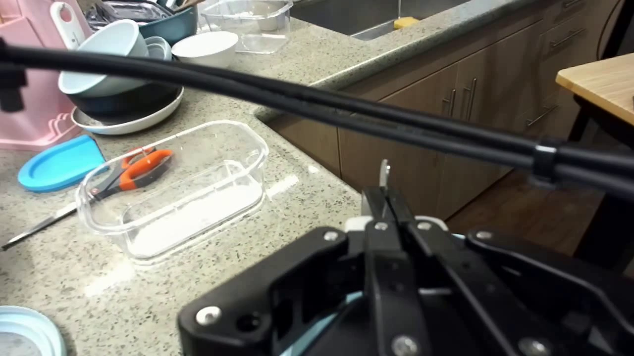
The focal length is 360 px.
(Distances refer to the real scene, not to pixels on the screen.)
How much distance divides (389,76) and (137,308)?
64.2cm

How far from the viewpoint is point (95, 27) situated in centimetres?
65.5

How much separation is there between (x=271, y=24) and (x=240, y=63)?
0.136 metres

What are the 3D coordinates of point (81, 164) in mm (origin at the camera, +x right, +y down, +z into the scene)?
(-333, -20, 508)

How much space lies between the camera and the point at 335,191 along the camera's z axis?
0.426 meters

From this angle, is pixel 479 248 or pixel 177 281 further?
pixel 177 281

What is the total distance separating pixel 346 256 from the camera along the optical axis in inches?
4.79

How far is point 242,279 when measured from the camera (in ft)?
0.324

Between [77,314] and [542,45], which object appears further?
[542,45]

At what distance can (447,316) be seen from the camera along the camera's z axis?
0.088 m

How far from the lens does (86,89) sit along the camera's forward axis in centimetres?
50.7

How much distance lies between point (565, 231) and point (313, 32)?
123.3 centimetres

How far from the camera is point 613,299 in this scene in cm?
9.1

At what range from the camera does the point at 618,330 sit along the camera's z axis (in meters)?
0.087

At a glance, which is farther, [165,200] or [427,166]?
[427,166]

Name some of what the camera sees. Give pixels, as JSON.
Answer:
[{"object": "black cable", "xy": [294, 103]}, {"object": "spoon", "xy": [385, 173]}, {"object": "clear container", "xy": [173, 198]}]

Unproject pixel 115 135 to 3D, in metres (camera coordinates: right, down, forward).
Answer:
(-0.319, -0.068, 0.569)

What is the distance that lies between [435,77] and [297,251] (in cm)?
87.1
